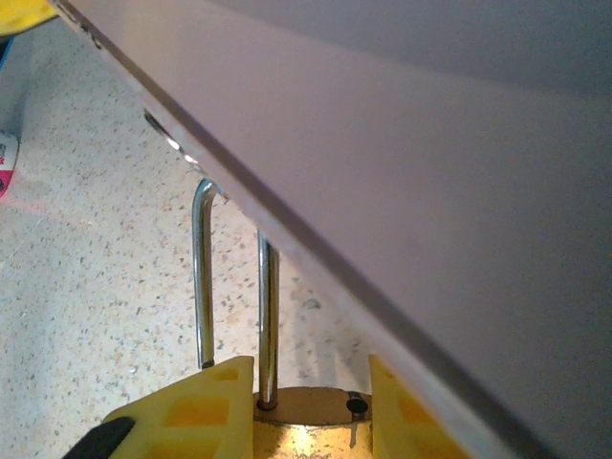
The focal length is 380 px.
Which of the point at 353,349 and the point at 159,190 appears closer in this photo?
the point at 353,349

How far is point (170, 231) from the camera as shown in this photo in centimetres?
18.1

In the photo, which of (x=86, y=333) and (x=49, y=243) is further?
(x=49, y=243)

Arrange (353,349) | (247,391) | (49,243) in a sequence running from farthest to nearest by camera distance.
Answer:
1. (49,243)
2. (353,349)
3. (247,391)

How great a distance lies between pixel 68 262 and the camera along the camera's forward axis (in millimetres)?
232

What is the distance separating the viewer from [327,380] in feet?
0.382

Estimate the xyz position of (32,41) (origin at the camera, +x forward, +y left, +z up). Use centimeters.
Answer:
(41.0, 30.4, 21.2)

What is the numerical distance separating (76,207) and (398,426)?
0.253m

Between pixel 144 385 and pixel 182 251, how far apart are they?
2.40 inches

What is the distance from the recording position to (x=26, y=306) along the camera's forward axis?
0.250 metres

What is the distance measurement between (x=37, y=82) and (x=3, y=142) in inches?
2.94

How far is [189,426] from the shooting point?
6.0 cm

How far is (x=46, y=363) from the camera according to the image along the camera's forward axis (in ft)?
0.706

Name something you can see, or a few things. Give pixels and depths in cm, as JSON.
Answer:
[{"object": "pink tin", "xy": [5, 180], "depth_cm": 33.0}, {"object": "brass padlock", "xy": [306, 426], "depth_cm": 7.4}]

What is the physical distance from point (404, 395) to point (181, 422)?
42 mm

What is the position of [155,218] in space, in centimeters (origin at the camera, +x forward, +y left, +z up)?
(19.1, 7.8, 0.8)

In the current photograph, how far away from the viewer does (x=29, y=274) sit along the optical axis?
260 millimetres

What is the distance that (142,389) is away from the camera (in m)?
0.163
